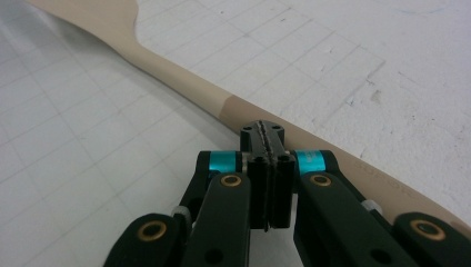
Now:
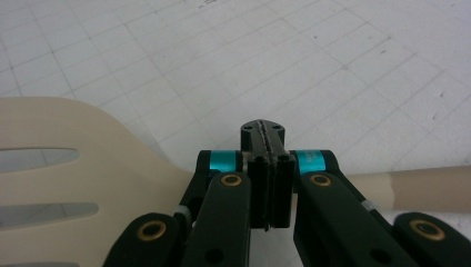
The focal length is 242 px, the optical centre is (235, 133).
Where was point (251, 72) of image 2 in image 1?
[158, 46]
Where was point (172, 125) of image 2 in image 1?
[77, 96]
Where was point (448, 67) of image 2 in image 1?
[338, 28]
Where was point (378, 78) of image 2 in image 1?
[276, 41]
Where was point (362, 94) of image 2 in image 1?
[260, 55]
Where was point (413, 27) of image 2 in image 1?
out of view
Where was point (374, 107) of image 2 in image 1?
[270, 65]
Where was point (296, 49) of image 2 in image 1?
[202, 23]
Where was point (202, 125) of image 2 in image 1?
[106, 93]
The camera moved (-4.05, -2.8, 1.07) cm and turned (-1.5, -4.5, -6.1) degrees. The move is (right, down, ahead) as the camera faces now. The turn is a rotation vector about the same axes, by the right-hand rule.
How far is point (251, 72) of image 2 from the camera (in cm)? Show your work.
Match in image 1: (158, 46)
Lens distortion: small
Corrected for the turn = (158, 46) rotated by (1.5, 4.5, 6.1) degrees = (188, 34)
Parallax in x = 188 - 251 = -63 px
Pixels from centre = 188 - 235 = -47 px
Depth = (focal length * move right - pixels from centre * move ahead) / parallax = (242 * (-4.05) - (-47) * 1.07) / (-63) = (-980.1 - (-50.29)) / (-63) = -929.81 / (-63) = 14.8 cm
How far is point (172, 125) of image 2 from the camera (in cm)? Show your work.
Match in image 1: (77, 96)
Lens distortion: small
Corrected for the turn = (77, 96) rotated by (1.5, 4.5, 6.1) degrees = (107, 76)
Parallax in x = 107 - 172 = -65 px
Pixels from centre = 107 - 235 = -128 px
Depth = (focal length * move right - pixels from centre * move ahead) / parallax = (242 * (-4.05) - (-128) * 1.07) / (-65) = (-980.1 - (-136.96)) / (-65) = -843.14 / (-65) = 13.0 cm
